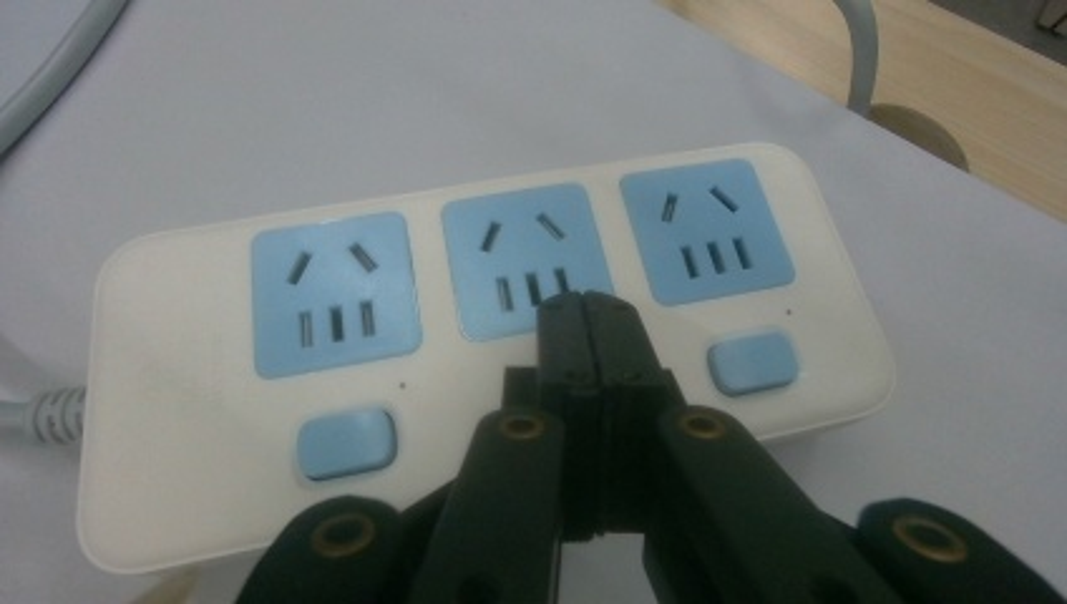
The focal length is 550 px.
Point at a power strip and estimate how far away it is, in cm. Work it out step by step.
Pixel: (313, 333)
Edge pixels: (89, 415), (845, 259)
Apparent size = √((845 - 89)² + (415 - 259)²) = 772 px
Real size ≈ 16.2 cm
Distance = focal length · real size / apparent size = 550 · 16.2 / 772 = 11.5 cm
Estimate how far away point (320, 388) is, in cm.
10.9
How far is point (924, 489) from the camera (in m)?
0.136
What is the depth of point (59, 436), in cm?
11.4
